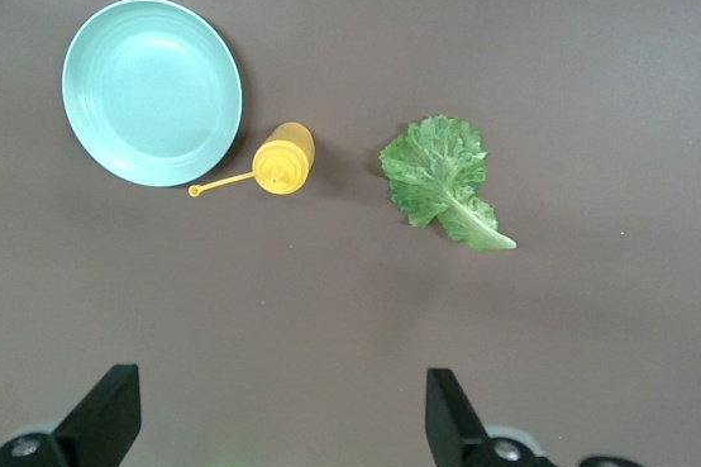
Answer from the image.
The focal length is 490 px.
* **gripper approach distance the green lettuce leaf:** 374 mm.
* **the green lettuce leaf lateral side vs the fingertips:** Right.
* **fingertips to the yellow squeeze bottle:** 264 mm.
